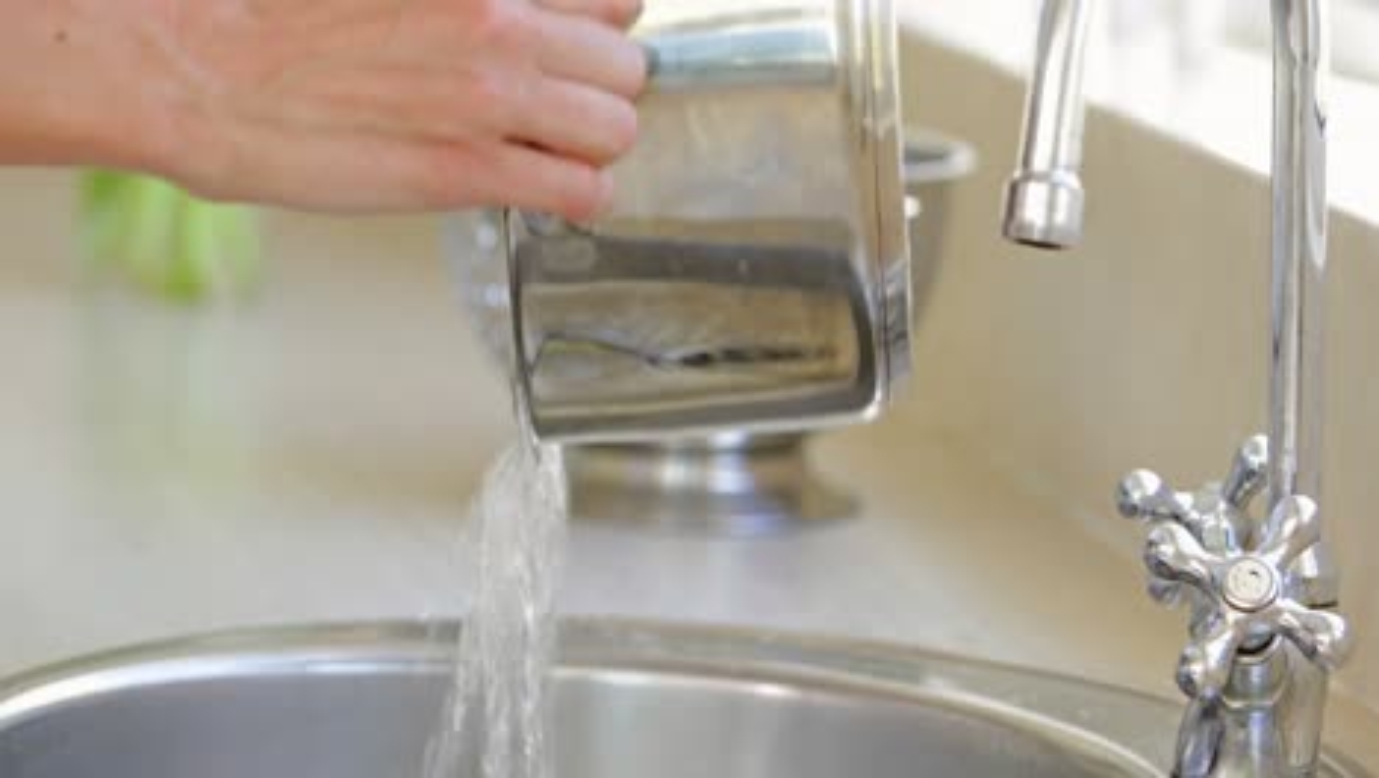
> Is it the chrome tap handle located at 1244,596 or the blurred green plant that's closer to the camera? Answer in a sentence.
Of the chrome tap handle located at 1244,596 and the blurred green plant, the one in front from the camera's view is the chrome tap handle.
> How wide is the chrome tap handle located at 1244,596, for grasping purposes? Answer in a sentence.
The chrome tap handle located at 1244,596 is approximately 0.06 metres in width.
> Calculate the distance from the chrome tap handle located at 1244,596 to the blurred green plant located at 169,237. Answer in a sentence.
As the crow flies, the chrome tap handle located at 1244,596 to the blurred green plant located at 169,237 is 0.92 metres.
